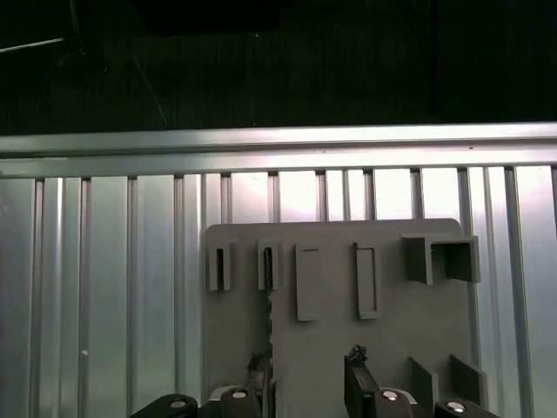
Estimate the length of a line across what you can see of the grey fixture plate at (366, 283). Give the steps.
Actual size ≈ 21.1 cm
Opposite edges: (204, 323), (468, 316)
Size in the image = sqrt((468 - 204)^2 + (323 - 316)^2) = 264 px
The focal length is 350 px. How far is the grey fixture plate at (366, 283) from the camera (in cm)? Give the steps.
Distance = focal length * actual size / size in the image = 350 * 21.1 / 264 = 28.0 cm
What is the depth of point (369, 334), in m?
0.273
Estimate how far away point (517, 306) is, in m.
0.284
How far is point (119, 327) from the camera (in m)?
0.279
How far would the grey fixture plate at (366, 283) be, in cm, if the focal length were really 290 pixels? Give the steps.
Distance = focal length * actual size / size in the image = 290 * 21.1 / 264 = 23.2 cm
